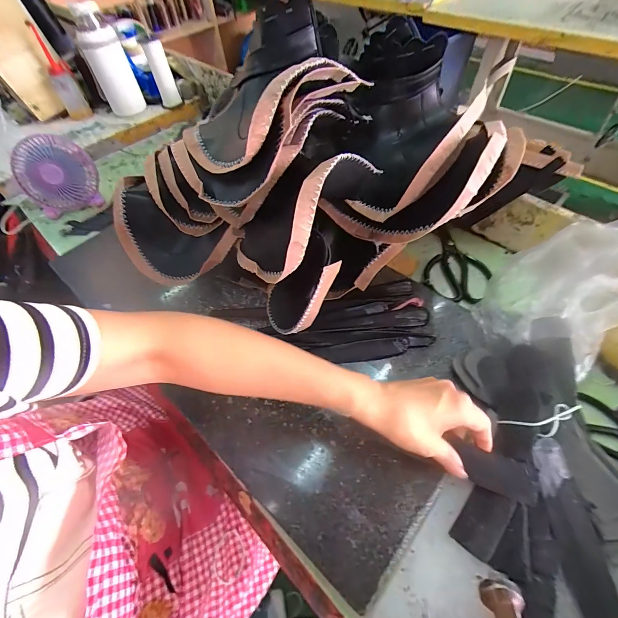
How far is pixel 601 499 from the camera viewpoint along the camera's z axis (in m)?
0.291

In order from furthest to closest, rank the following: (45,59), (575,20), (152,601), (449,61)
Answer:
(449,61) > (575,20) > (45,59) > (152,601)

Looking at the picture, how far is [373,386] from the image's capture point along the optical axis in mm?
291

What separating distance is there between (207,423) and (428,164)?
35.3 cm

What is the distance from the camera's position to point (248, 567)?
40.0 cm

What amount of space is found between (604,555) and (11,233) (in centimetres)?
97.5

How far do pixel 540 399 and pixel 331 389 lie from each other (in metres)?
0.212

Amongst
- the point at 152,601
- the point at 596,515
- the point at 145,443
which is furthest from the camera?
the point at 145,443

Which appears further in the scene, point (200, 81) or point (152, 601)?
point (200, 81)

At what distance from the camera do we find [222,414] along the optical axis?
0.372 meters

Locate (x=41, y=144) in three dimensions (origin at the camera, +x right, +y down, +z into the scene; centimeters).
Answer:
(-45.7, -28.1, 55.8)

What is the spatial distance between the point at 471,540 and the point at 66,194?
782 millimetres

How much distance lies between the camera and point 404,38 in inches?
13.67

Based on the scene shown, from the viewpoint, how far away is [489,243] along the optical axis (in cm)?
53.4

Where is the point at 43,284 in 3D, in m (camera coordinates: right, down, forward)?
(-0.572, -0.052, 0.704)

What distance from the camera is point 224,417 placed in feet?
1.211

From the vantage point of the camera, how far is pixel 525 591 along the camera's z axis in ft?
0.872

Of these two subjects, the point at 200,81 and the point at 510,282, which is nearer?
the point at 510,282

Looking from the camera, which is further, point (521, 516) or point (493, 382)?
point (493, 382)

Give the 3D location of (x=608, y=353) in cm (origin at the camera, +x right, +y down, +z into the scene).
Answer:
(35.9, 5.4, 39.0)

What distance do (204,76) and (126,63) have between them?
0.525 ft

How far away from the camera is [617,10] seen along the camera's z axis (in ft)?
3.515

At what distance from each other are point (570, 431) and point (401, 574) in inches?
8.29
